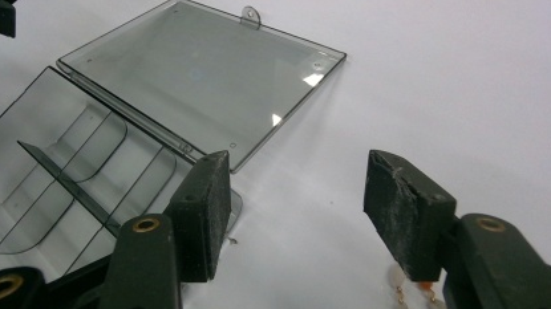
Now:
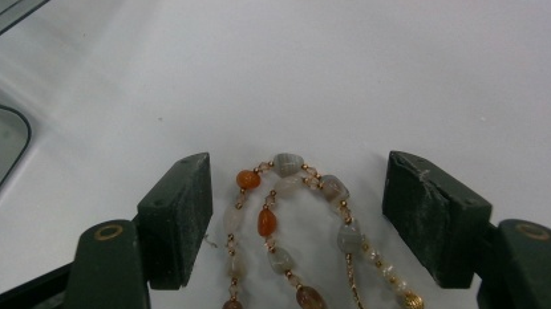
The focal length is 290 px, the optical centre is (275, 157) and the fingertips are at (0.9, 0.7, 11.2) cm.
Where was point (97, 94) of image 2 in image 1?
[283, 185]
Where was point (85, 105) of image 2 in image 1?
[275, 192]
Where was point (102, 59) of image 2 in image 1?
[286, 161]
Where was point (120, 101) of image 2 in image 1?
[300, 190]
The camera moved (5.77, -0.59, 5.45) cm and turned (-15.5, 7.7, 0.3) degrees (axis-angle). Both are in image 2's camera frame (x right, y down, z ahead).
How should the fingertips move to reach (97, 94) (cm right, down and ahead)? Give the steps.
Match in image 1: (283, 185)
Lens distortion: small
Corrected for the turn = (283, 185) rotated by (15.5, -7.7, -0.3) degrees = (243, 106)
Parallax in x = 243 - 97 = 146 px
Pixels from centre = 243 - 275 = -32 px
Depth = (focal length * move right - pixels from centre * move ahead) / parallax = (290 * 5.77 - (-32) * 5.45) / 146 = (1673.3 - (-174.4)) / 146 = 1847.7 / 146 = 12.7 cm
Right of the camera = (x - centre x) * depth / focal length = (97 - 275) * 12.7 / 290 = -7.8 cm
Down from the camera = (y - centre y) * depth / focal length = (94 - 157) * 12.7 / 290 = -2.8 cm
From the fingertips = (right, down, depth) - fingertips = (-7.8, -2.8, 12.7) - (0.9, 0.7, 11.2) = (-8.7, -3.5, 1.5) cm
Between the fingers? no
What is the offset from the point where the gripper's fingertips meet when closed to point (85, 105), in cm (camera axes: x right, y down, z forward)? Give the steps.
Match in image 1: (275, 192)
Lens distortion: small
Corrected for the turn = (275, 192) rotated by (15.5, -7.7, -0.3) degrees = (235, 113)
Parallax in x = 235 - 85 = 150 px
Pixels from centre = 235 - 275 = -40 px
Depth = (focal length * move right - pixels from centre * move ahead) / parallax = (290 * 5.77 - (-40) * 5.45) / 150 = (1673.3 - (-218)) / 150 = 1891.3 / 150 = 12.6 cm
Right of the camera = (x - centre x) * depth / focal length = (85 - 275) * 12.6 / 290 = -8.3 cm
Down from the camera = (y - centre y) * depth / focal length = (105 - 157) * 12.6 / 290 = -2.3 cm
From the fingertips = (right, down, depth) - fingertips = (-8.3, -2.3, 12.6) - (0.9, 0.7, 11.2) = (-9.2, -3.0, 1.4) cm
Between the fingers? no
